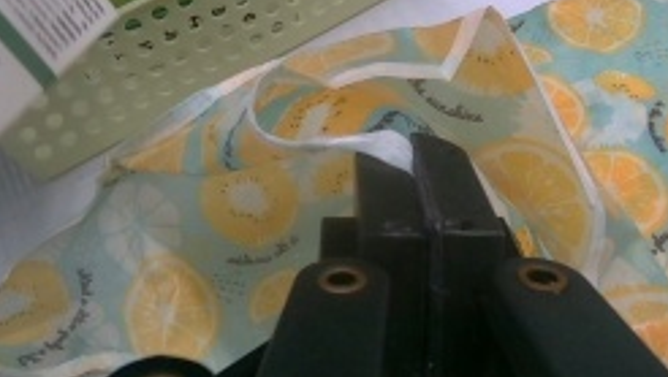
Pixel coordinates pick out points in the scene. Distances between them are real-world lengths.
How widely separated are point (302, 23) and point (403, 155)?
267 mm

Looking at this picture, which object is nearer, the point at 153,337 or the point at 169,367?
the point at 169,367

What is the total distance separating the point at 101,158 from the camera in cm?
34.9

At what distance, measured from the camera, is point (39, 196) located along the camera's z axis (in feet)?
1.117

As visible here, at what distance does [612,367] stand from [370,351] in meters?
0.024

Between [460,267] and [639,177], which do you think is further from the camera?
[639,177]

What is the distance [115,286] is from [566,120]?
0.747ft

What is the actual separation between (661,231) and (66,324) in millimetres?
262

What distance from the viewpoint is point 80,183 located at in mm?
341

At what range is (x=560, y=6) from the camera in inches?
12.89

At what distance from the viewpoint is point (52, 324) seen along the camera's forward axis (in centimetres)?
26.4

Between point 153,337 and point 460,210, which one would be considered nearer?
point 460,210

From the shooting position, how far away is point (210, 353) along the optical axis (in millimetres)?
255

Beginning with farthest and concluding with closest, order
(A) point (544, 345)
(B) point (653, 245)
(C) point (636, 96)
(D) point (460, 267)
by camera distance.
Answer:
(C) point (636, 96) → (B) point (653, 245) → (D) point (460, 267) → (A) point (544, 345)

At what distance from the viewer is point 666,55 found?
0.981 feet

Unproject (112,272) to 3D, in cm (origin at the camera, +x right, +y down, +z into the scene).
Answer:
(-9.6, 3.6, 26.3)

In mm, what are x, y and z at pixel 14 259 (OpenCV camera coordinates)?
(-168, 37, 318)

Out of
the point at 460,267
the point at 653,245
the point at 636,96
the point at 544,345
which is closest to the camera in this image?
the point at 544,345

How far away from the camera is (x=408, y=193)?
0.315 feet

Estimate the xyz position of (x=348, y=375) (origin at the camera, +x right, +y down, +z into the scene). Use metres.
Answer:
(0.002, 0.018, 0.058)

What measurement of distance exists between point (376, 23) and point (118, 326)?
0.237 m

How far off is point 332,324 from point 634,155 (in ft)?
0.835

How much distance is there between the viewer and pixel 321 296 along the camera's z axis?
7.1 centimetres
